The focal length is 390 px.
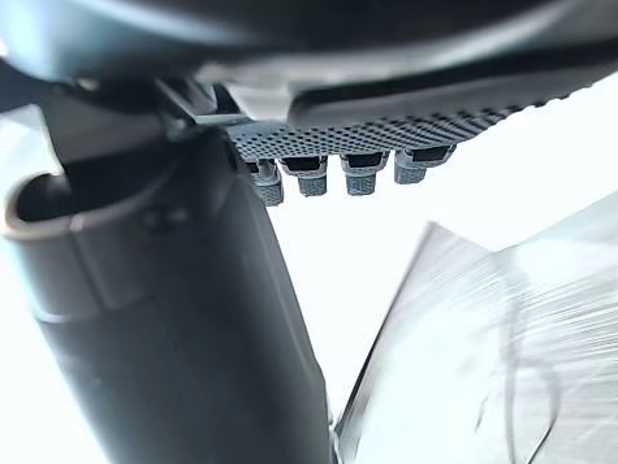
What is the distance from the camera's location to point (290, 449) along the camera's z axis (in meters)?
0.071

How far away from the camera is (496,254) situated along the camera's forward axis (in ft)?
2.725

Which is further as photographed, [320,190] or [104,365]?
[320,190]

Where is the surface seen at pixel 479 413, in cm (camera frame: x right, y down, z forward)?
(31.0, 33.1, 68.5)

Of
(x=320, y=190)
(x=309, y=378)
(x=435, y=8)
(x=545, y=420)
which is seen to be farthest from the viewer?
(x=545, y=420)

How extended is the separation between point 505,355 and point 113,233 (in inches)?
30.53

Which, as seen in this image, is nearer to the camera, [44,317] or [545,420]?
[44,317]

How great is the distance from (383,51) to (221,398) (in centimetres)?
5.4

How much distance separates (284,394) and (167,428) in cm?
1.9

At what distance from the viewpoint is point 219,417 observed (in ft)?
0.201

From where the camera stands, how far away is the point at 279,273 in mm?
72

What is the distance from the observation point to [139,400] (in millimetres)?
58

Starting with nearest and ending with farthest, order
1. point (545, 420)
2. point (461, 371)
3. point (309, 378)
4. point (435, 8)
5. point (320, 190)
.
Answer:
point (435, 8), point (309, 378), point (320, 190), point (545, 420), point (461, 371)

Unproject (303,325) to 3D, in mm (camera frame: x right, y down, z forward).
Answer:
(-1, 19, 80)

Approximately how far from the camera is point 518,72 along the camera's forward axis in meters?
0.050

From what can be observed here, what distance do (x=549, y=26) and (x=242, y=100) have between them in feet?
0.136

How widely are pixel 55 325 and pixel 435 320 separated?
3.249 ft

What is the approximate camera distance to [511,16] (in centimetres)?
4.5

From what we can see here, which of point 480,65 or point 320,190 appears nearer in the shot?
point 480,65

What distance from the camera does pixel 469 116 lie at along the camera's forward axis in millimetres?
64

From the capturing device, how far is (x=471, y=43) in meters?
0.048

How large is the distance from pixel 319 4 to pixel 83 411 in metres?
0.067

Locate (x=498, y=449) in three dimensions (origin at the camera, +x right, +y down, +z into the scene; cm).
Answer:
(31.0, 35.5, 61.1)
